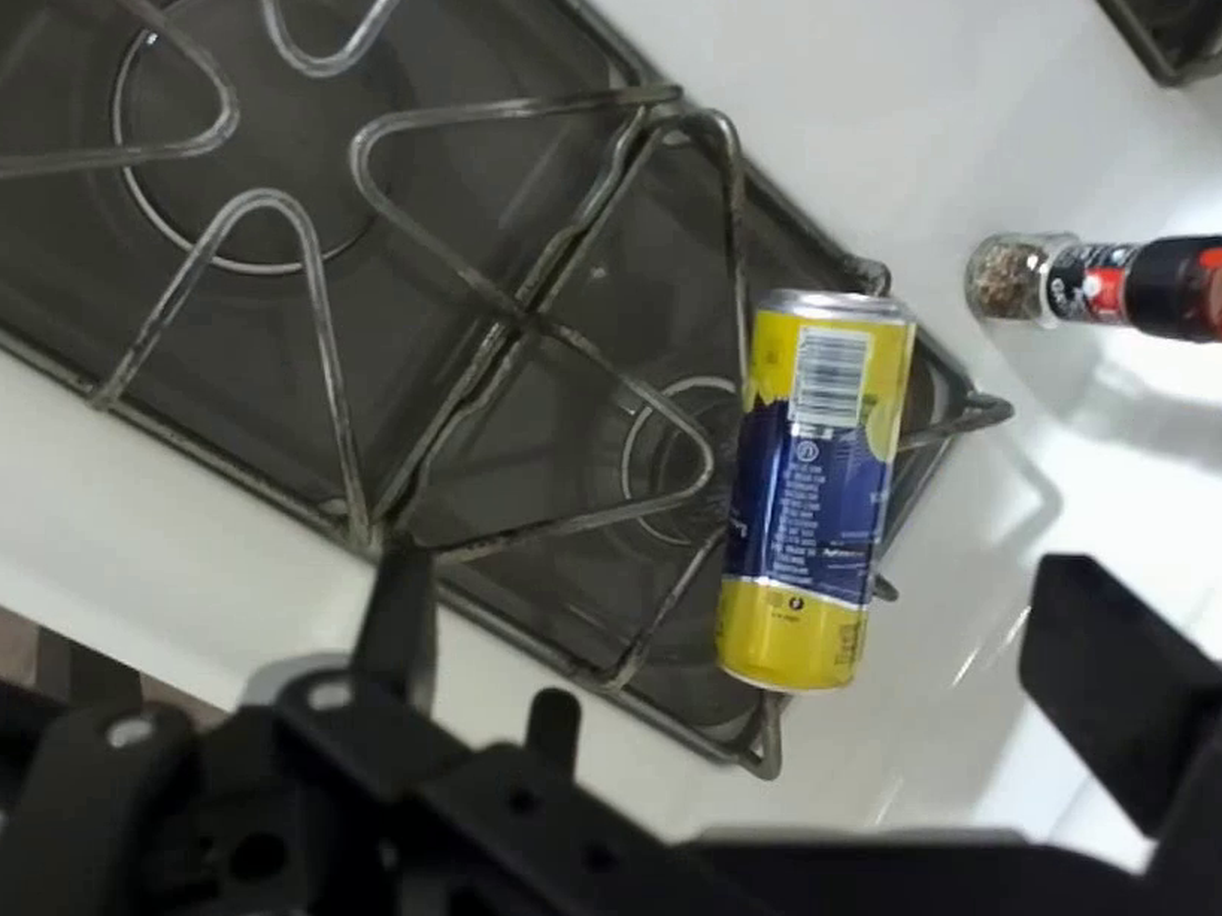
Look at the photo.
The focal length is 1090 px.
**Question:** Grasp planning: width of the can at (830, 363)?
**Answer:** The real width of the can at (830, 363) is roughly 5.5 cm.

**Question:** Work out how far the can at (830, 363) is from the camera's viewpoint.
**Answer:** In this image, the depth of the can at (830, 363) is roughly 38.0 cm.

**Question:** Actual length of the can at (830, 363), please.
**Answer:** The physical length of the can at (830, 363) comes to roughly 14.5 cm.

